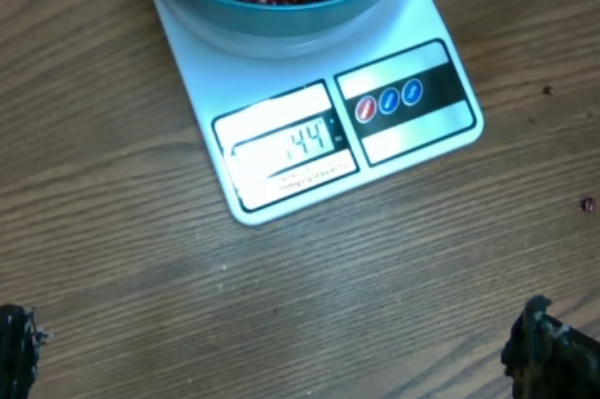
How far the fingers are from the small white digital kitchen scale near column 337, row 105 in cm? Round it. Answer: About 20cm from the small white digital kitchen scale.
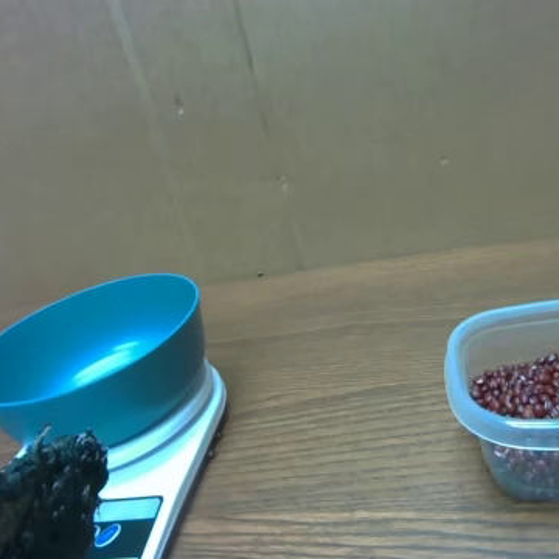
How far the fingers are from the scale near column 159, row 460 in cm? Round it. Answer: About 30cm from the scale near column 159, row 460.
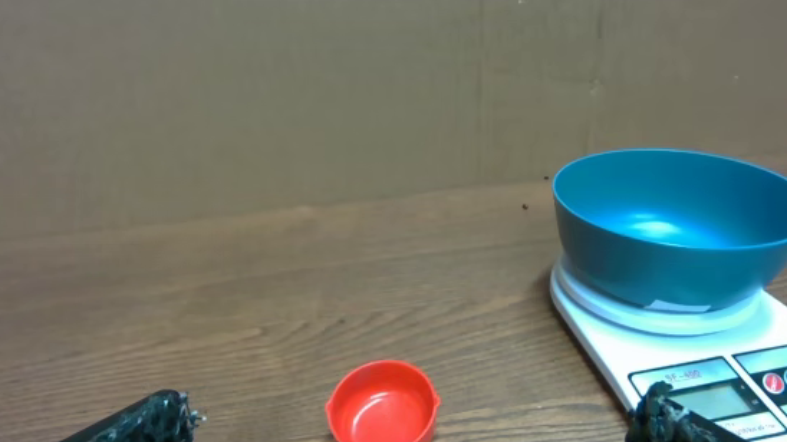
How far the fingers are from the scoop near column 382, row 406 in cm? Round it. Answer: About 21cm from the scoop near column 382, row 406.
